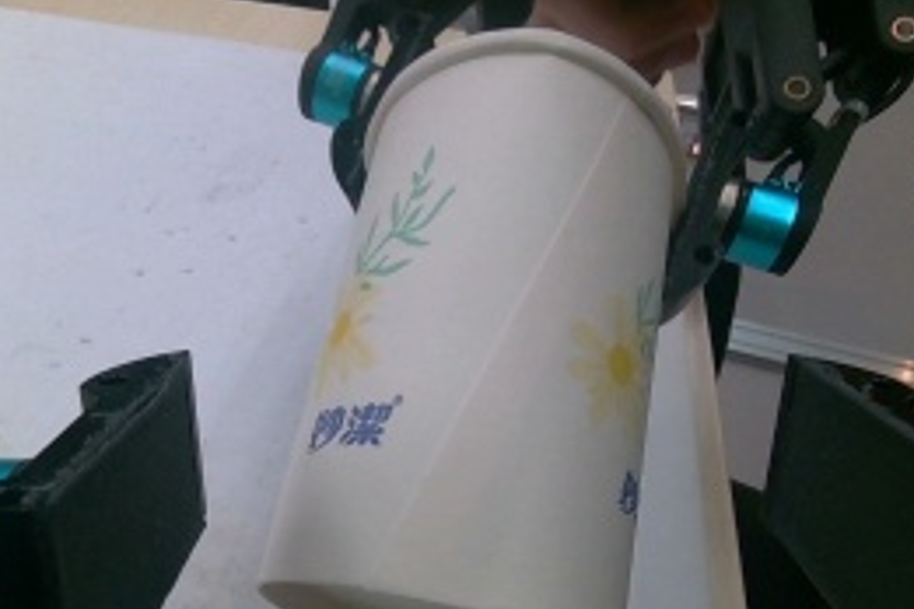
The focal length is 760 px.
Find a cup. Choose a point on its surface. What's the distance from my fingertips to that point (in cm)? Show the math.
Where the fingertips would meet: at (481, 437), depth ≈ 11.4 cm
Cup: at (449, 554), depth ≈ 8.0 cm
Forward = object depth - fingertip depth = 8.0 - 11.4 = -3.4 cm
Right of the fingertips ≈ -0.6 cm
Down from the fingertips ≈ 1.0 cm
Distance = √(forward² + right² + down²) = √((-3.4)² + (-0.6)² + 1.0²) = 3.6 cm
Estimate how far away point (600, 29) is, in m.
0.185
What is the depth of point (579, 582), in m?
0.085
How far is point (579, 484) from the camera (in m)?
0.087
